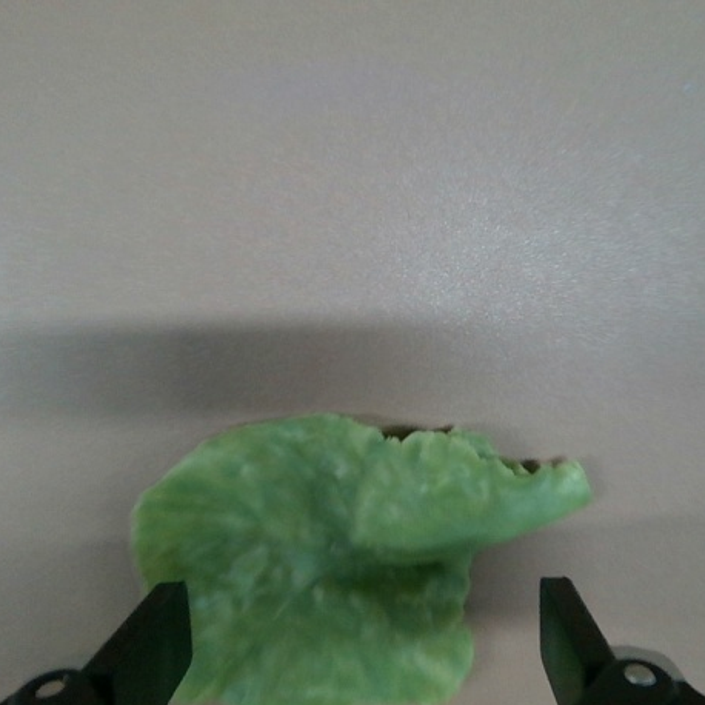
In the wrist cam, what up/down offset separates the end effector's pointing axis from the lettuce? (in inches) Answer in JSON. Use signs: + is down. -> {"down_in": -0.4}
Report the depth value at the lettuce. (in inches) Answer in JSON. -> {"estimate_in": 6.9}
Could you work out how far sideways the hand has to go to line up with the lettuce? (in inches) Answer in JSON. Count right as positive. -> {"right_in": -0.5}
